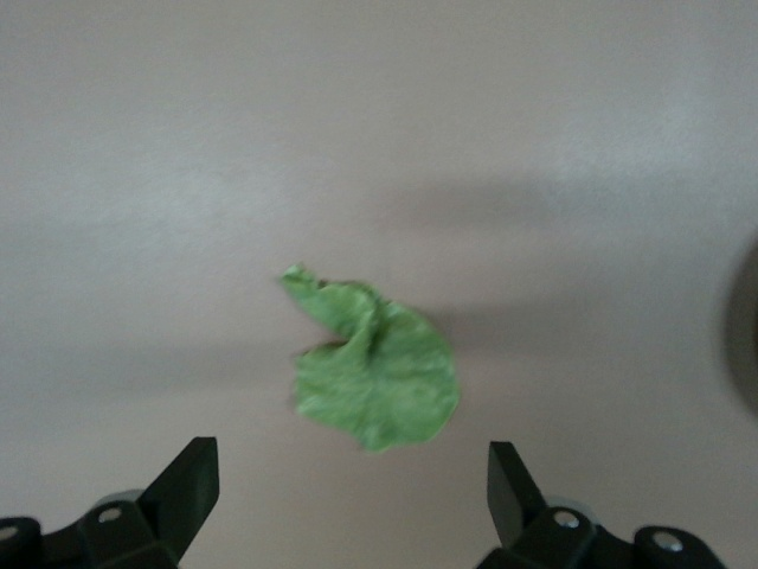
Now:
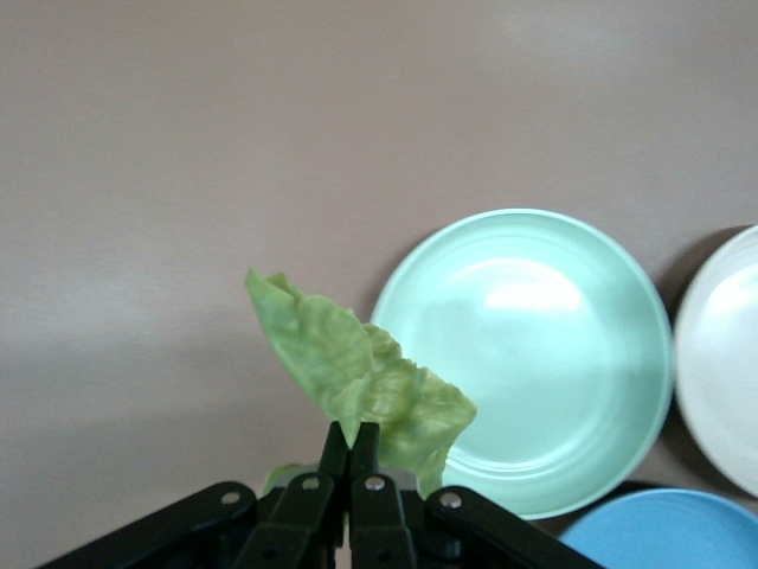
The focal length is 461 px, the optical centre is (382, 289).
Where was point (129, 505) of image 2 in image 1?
[516, 422]
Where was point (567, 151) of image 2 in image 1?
out of view
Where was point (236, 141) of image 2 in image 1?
[647, 76]
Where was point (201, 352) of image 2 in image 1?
[592, 290]
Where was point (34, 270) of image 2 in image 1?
[441, 207]
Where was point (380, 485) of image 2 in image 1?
on the gripper
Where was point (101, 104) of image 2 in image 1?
[514, 28]
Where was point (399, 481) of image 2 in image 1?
on the gripper
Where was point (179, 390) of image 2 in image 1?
[568, 324]
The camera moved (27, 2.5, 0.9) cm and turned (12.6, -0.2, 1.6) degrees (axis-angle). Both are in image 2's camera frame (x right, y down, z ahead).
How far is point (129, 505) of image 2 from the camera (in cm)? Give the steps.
Match in image 1: (516, 422)
Lens distortion: small
Without the rotation = (516, 422) rotated by (-12.6, 0.2, -1.6) degrees = (536, 537)
Shift in x = 536 - 129 = 407 px
Pixels from centre = 536 - 382 = 154 px
Depth = (focal length * move right - pixels from centre * move ahead) / shift = (461 * 27 - 154 * 0.9) / 407 = (12447 - 138.6) / 407 = 12308.4 / 407 = 30.2 cm
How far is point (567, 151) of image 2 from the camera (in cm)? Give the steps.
Match in image 1: out of view, so can't triangulate
Estimated depth ≈ 32.2 cm
